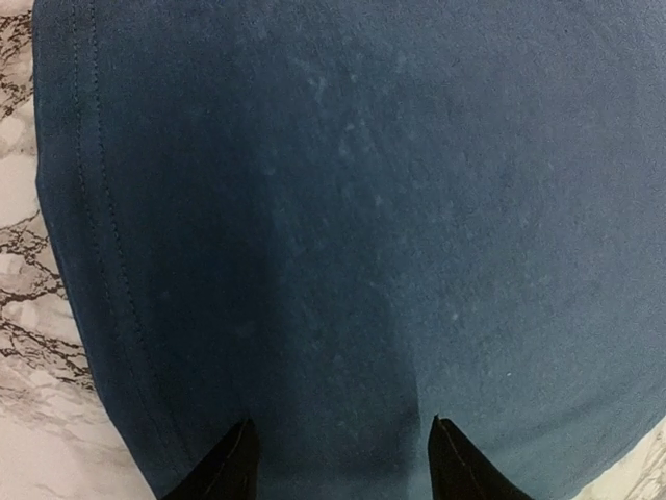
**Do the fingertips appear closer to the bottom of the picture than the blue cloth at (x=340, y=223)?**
yes

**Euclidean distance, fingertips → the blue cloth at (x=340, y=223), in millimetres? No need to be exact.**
62 mm

